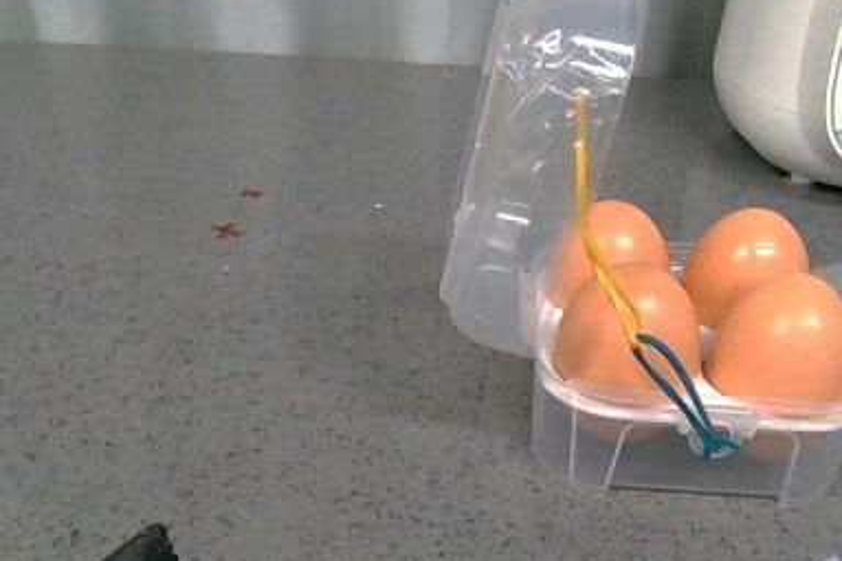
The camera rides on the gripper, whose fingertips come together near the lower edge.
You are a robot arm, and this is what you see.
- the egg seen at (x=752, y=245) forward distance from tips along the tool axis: 0.191 m
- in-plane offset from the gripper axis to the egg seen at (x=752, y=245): 0.088 m right, 0.037 m down
